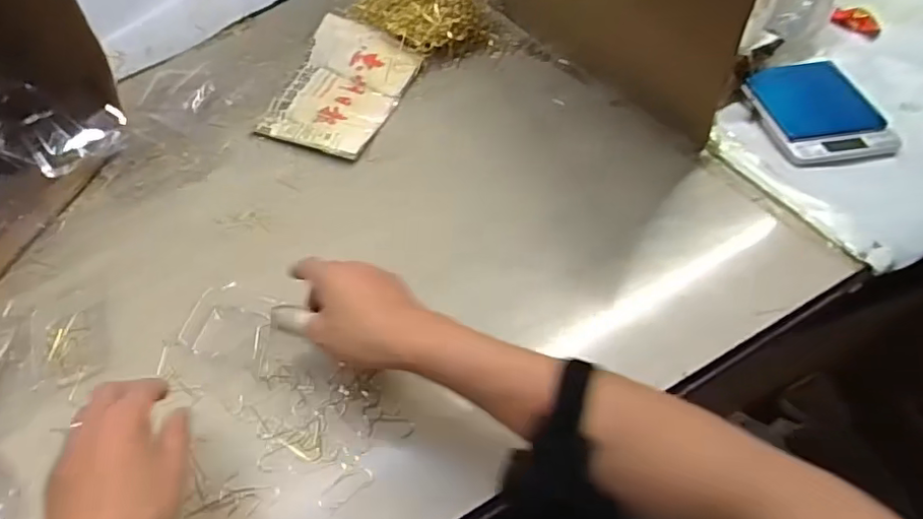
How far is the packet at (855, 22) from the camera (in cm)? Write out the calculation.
Opposite edges: (833, 11), (881, 31)
Physical size ~ 6.3 cm
Size in the image = sqrt((881 - 833)**2 + (31 - 11)**2) = 52 px
Focal length ~ 580 px
Depth = focal length * physical size / size in the image = 580 * 6.3 / 52 = 70.3 cm
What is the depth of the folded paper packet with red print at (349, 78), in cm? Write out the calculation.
Opposite edges: (379, 30), (306, 147)
Physical size ~ 16.1 cm
Size in the image = sqrt((379 - 306)**2 + (147 - 30)**2) = 138 px
Depth = focal length * physical size / size in the image = 580 * 16.1 / 138 = 67.7 cm
